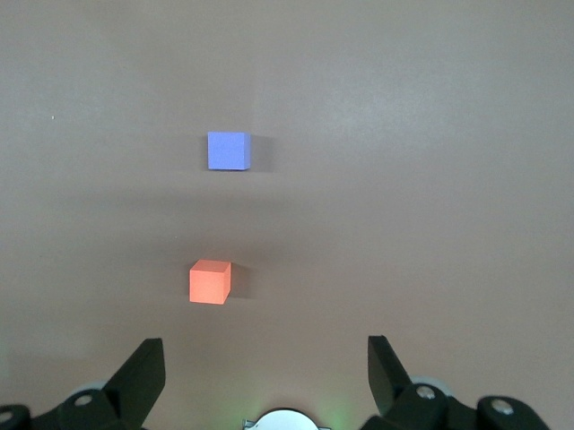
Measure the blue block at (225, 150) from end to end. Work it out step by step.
Physical span ≈ 6.6 cm
Edges: (208, 150), (249, 150)
Span in the image = 249 − 208 = 41 px
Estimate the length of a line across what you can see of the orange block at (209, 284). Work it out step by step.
Physical span ≈ 7.7 cm
Edges: (209, 302), (211, 260)
Span in the image = √((211 − 209)² + (302 − 260)²) = 42 px
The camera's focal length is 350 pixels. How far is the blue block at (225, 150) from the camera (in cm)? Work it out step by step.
Distance from the camera = focal length × physical span / span in the image = 350 × 6.6 / 41 = 56.3 cm
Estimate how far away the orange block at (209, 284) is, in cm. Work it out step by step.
Distance from the camera = focal length × physical span / span in the image = 350 × 7.7 / 42 = 64.2 cm
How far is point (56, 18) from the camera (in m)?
0.598
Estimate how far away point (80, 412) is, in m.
0.098
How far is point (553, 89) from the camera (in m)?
0.566
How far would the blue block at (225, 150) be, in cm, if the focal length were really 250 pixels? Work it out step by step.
Distance from the camera = focal length × physical span / span in the image = 250 × 6.6 / 41 = 40.2 cm
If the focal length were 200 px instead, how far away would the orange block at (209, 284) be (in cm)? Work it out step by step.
Distance from the camera = focal length × physical span / span in the image = 200 × 7.7 / 42 = 36.7 cm
